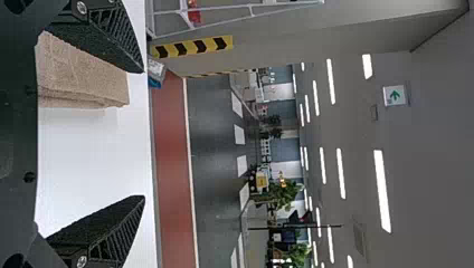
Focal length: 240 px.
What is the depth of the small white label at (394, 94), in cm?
284.2
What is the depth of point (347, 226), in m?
5.995
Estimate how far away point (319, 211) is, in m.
10.065
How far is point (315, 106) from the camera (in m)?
8.900
